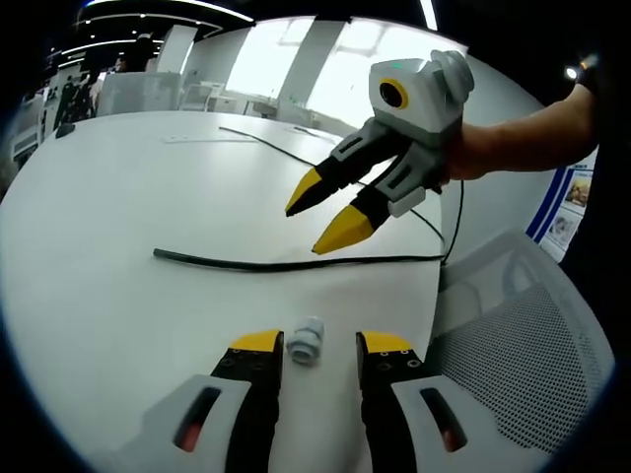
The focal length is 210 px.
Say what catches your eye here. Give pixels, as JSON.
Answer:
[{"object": "small grey cable gland", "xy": [307, 340]}]

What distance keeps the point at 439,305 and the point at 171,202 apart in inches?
15.63

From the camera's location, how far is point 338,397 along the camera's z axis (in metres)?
0.110

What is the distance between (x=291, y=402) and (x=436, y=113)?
8.43 inches

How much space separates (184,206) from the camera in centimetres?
20.5

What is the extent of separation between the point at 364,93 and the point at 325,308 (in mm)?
2943

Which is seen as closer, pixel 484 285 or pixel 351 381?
pixel 351 381

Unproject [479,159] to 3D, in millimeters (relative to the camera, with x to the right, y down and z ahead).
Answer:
(159, -79, 151)

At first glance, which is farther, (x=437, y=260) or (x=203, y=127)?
(x=203, y=127)

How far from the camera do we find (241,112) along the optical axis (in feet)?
9.902

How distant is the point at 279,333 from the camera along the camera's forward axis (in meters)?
0.104

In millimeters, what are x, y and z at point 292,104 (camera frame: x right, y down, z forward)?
(-246, -1228, 1623)

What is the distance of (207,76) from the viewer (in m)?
3.519

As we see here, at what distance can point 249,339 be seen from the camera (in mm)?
94

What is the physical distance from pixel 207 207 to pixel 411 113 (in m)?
0.230

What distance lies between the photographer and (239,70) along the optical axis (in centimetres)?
323.8

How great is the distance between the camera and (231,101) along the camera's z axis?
2.796m
